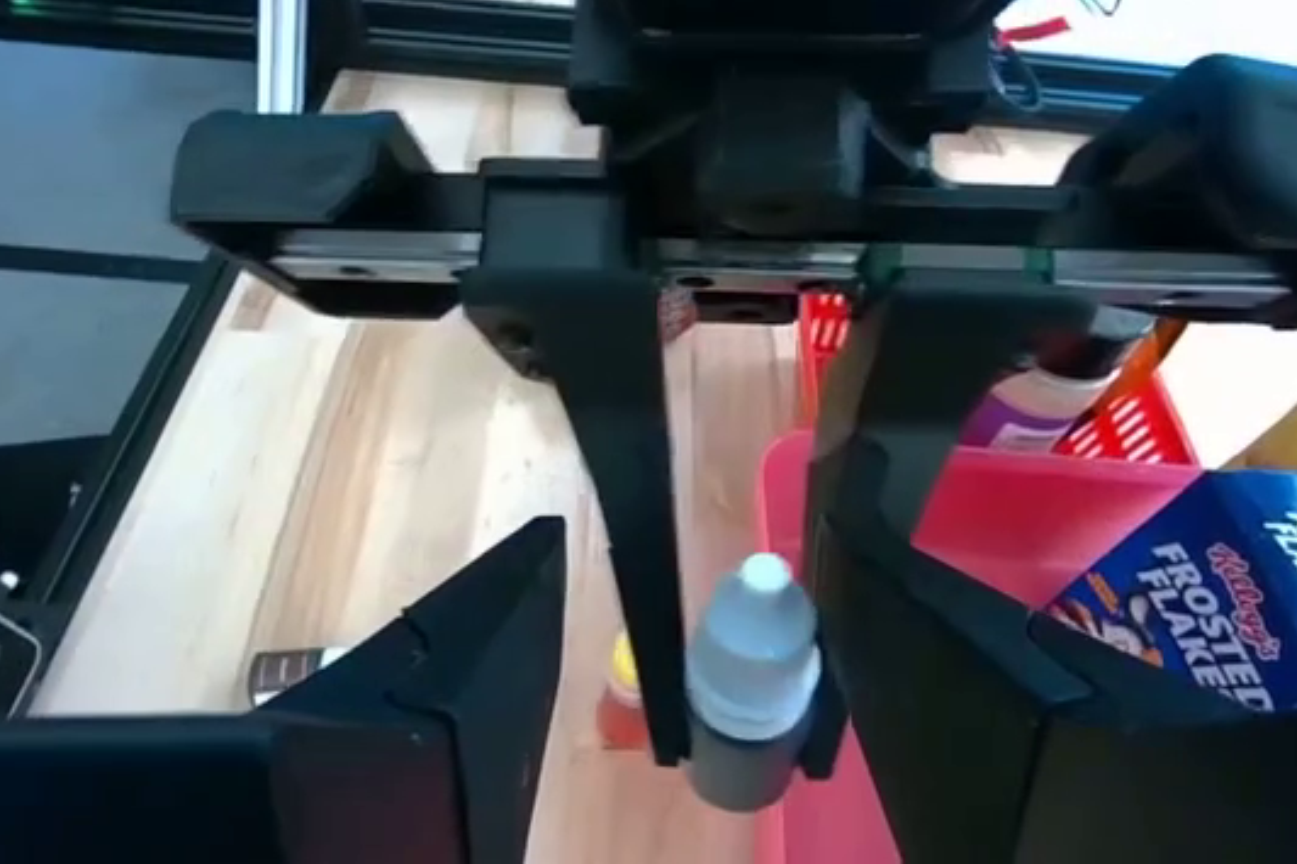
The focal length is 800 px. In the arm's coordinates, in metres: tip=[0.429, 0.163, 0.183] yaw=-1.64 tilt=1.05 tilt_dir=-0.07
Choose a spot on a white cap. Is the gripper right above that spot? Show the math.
White cap: at (753, 658)
Going straight down, the gripper lands at: (657, 854)
Error right in the image ≈ 0.004 m
Error up in the image ≈ -0.017 m (as if seen from straight overhead; perspective puts the point's pixel above the landing spot)
Image right, in the arm's axes = (cos(yaw), sin(yaw)) = (cos(-1.64), sin(-1.64)) = (-0.069, -0.998)
Image up, in the arm's axes = (-sin(yaw), cos(yaw)) = (0.998, -0.069)
Move = error right · image right + error up · image up = 0.004 · (-0.069, -0.998) + (-0.017) · (0.998, -0.069) = (-0.017, -0.003) m
Target = tip + move = (0.429, 0.163) + (-0.017, -0.003) = (0.412, 0.160) m
Distance to move = √((-0.017)² + (-0.003)²) = 0.017 m
Lined up (within 0.02 m)? 0.017 < 0.02, so yes
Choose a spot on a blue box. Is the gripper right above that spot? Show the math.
Blue box: at (1251, 592)
Going straight down, the gripper lands at: (657, 854)
Error right in the image ≈ 0.148 m
Error up in the image ≈ 0.039 m
Image right, in the arm's axes = (cos(yaw), sin(yaw)) = (cos(-1.64), sin(-1.64)) = (-0.069, -0.998)
Image up, in the arm's axes = (-sin(yaw), cos(yaw)) = (0.998, -0.069)
Move = error right · image right + error up · image up = 0.148 · (-0.069, -0.998) + 0.039 · (0.998, -0.069) = (0.029, -0.150) m
Target = tip + move = (0.429, 0.163) + (0.029, -0.150) = (0.458, 0.013) m
Distance to move = √(0.029² + (-0.150)²) = 0.153 m
Lined up (within 0.02 m)? 0.153 ≥ 0.02, so no
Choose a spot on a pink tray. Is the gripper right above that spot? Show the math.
Pink tray: at (1030, 514)
Going straight down, the gripper lands at: (657, 854)
Error right in the image ≈ 0.146 m
Error up in the image ≈ 0.113 m
Image right, in the arm's axes = (cos(yaw), sin(yaw)) = (cos(-1.64), sin(-1.64)) = (-0.069, -0.998)
Image up, in the arm's axes = (-sin(yaw), cos(yaw)) = (0.998, -0.069)
Move = error right · image right + error up · image up = 0.146 · (-0.069, -0.998) + 0.113 · (0.998, -0.069) = (0.103, -0.154) m
Target = tip + move = (0.429, 0.163) + (0.103, -0.154) = (0.532, 0.009) m
Distance to move = √(0.103² + (-0.154)²) = 0.185 m
Lined up (within 0.02 m)? 0.185 ≥ 0.02, so no
